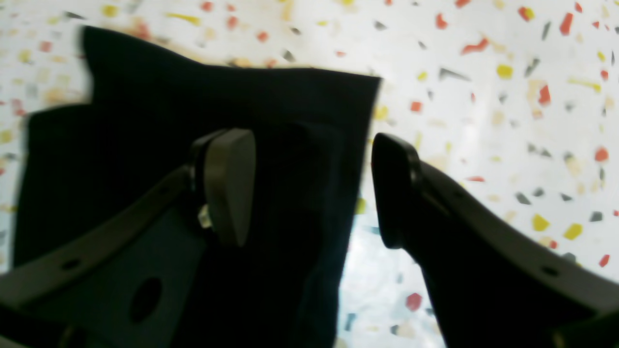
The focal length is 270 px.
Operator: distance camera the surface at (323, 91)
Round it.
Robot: roughly 20 centimeters
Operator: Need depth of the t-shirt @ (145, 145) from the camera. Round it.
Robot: roughly 18 centimeters
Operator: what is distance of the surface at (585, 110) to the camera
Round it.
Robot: roughly 19 centimeters
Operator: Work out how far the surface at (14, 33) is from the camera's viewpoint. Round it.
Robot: roughly 22 centimeters
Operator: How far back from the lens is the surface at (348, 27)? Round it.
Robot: roughly 20 centimeters
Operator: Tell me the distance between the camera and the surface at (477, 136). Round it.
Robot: roughly 19 centimeters
